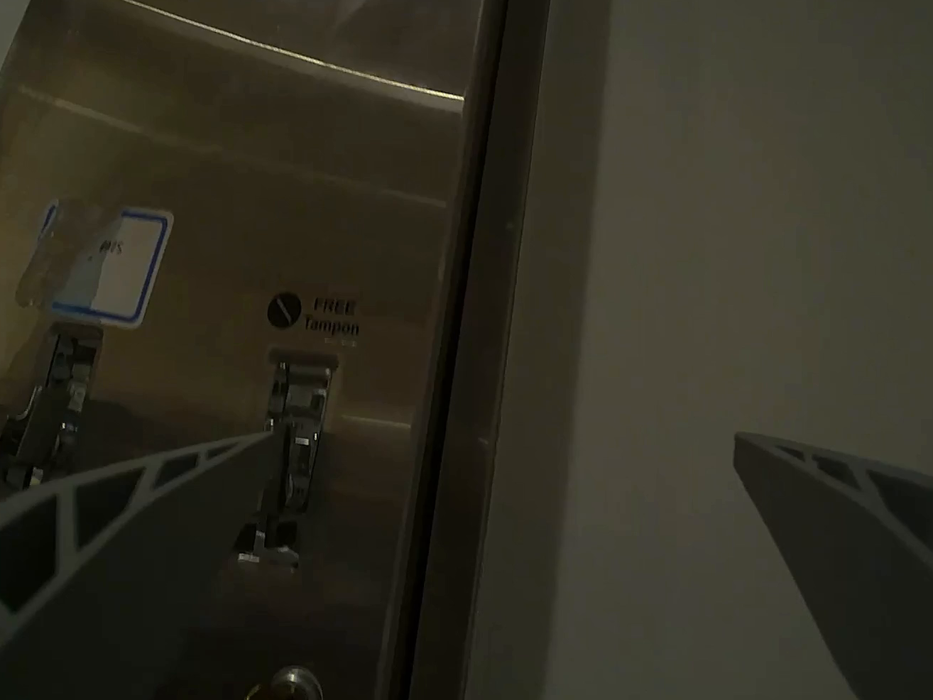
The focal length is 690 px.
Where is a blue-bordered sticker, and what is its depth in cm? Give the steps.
Location: (110, 280)
Endpoints: (93, 322), (130, 208)
Size in the image = √((130 - 93)² + (322 - 208)²) = 120 px
True size ≈ 5.8 cm
Distance from the camera = focal length × true size / size in the image = 690 × 5.8 / 120 = 33.4 cm
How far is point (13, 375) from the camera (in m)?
0.316
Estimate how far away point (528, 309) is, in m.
0.333
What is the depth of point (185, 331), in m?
0.306
